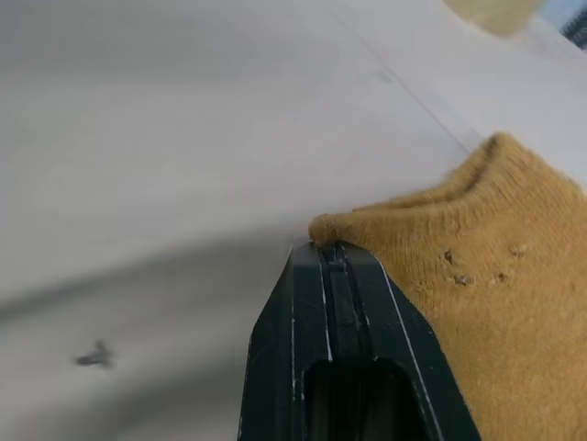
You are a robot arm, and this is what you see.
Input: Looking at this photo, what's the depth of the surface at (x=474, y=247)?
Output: That's 10.8 centimeters.
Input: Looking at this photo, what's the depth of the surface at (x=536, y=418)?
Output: That's 9.4 centimeters.
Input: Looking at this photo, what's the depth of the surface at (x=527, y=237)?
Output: That's 11.7 centimeters.
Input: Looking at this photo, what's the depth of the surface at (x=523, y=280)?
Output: That's 11.0 centimeters.
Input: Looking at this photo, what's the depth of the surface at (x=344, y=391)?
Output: That's 6.0 centimeters.
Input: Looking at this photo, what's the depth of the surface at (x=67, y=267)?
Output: That's 10.5 centimeters.
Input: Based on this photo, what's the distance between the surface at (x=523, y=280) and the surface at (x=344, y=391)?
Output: Around 8.1 centimeters, point to point.
